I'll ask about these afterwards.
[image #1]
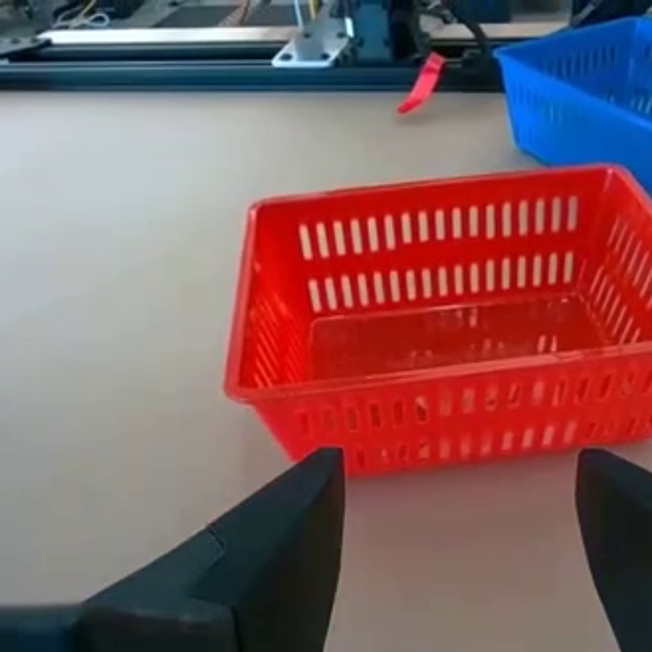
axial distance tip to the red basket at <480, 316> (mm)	177
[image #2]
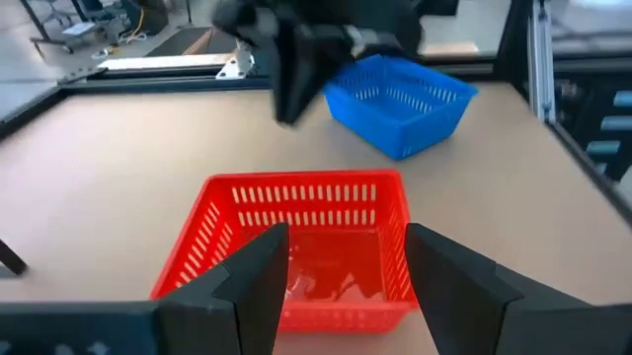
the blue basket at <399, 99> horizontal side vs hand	right
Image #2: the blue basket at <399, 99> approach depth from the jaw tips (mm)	340
